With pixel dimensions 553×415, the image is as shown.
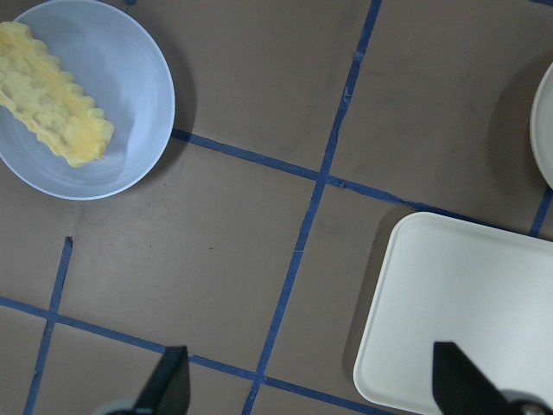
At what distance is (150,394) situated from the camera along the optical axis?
0.113m

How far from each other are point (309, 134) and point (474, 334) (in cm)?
28.7

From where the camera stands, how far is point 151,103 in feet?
1.392

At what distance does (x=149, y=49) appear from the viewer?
1.334ft

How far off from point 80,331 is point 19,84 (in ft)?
0.888

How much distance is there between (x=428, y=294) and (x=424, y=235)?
0.066 metres

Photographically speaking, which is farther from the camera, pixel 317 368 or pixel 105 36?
pixel 317 368

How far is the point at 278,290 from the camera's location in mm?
448

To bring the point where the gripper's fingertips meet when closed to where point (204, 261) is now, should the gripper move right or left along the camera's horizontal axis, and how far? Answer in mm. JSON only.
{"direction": "left", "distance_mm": 94}

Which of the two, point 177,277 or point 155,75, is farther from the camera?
point 177,277

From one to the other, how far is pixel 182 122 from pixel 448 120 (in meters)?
0.282

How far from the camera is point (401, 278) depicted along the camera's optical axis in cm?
44.1

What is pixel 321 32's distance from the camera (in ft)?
1.368

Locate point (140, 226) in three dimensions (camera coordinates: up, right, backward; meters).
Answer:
(-0.021, -0.152, -0.444)

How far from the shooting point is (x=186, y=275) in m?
0.448

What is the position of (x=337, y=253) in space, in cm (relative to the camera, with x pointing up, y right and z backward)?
(-5.1, 6.5, -44.2)

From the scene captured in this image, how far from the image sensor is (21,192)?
0.444m

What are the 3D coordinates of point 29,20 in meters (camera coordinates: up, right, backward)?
(0.188, -0.250, -0.401)

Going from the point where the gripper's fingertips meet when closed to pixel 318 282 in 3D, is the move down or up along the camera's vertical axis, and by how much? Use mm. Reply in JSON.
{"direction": "down", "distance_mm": 25}

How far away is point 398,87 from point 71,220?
0.383m

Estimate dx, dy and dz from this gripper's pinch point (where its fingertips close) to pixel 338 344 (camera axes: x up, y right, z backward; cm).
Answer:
(-9.7, 5.6, -29.3)

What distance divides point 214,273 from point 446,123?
0.976 feet

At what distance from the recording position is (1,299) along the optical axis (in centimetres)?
45.6

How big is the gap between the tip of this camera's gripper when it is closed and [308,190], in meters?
0.286
